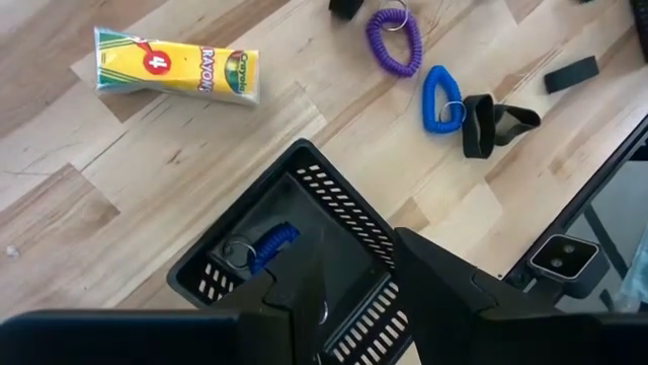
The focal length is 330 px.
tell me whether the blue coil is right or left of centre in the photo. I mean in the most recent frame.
Right
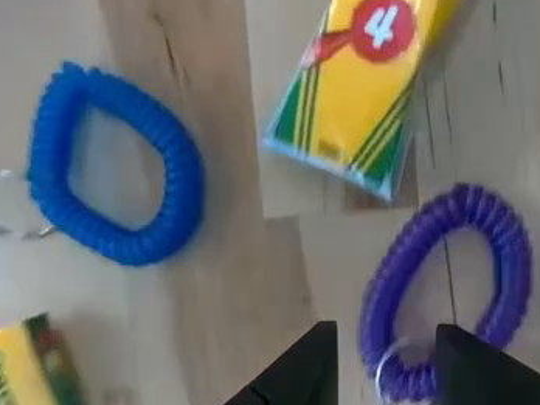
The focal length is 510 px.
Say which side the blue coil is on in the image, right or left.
Left
